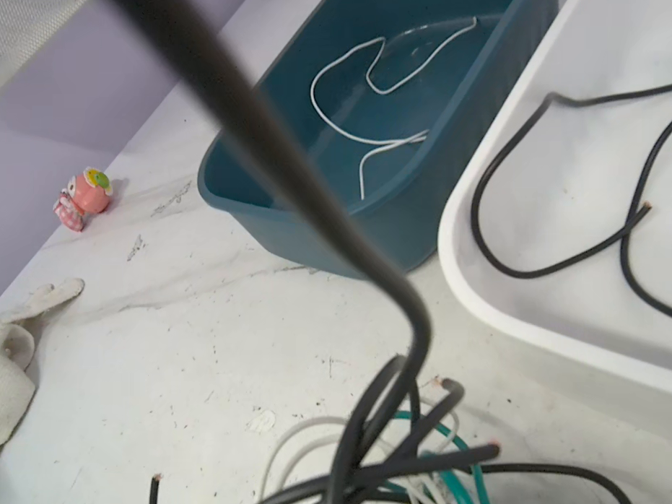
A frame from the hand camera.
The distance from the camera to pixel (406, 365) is 11.5 centimetres.
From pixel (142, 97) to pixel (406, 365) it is 62.9 centimetres.
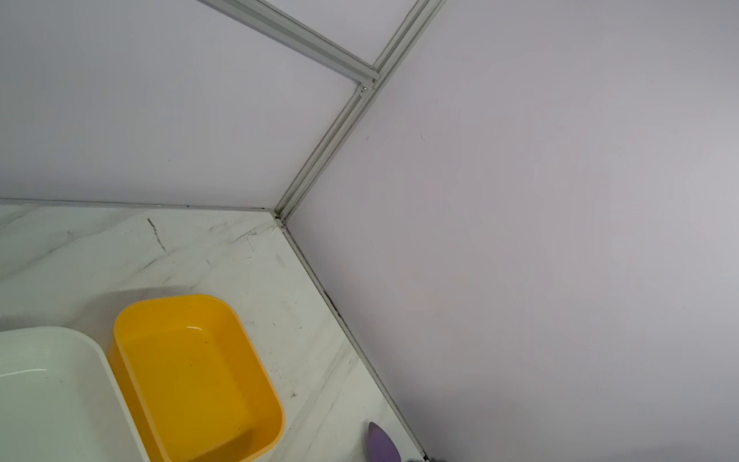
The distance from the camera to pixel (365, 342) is 92.6 centimetres.
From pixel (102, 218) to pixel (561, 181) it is 76.7 centimetres.
